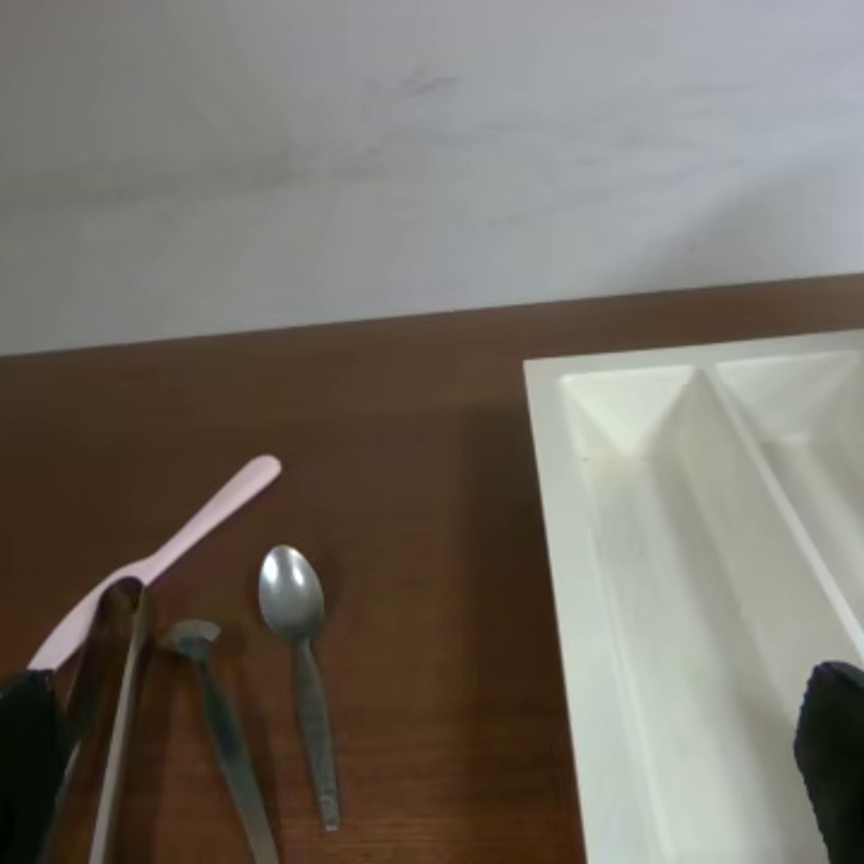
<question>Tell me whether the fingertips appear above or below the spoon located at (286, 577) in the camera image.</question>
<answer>below</answer>
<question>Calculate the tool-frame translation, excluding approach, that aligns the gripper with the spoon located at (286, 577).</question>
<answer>left: 64 millimetres, then down: 128 millimetres</answer>
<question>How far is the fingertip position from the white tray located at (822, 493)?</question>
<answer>340 millimetres</answer>
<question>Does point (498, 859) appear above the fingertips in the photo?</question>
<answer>no</answer>
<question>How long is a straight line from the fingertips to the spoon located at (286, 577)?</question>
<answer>246 millimetres</answer>
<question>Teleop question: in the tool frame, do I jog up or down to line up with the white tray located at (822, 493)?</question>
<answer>down</answer>
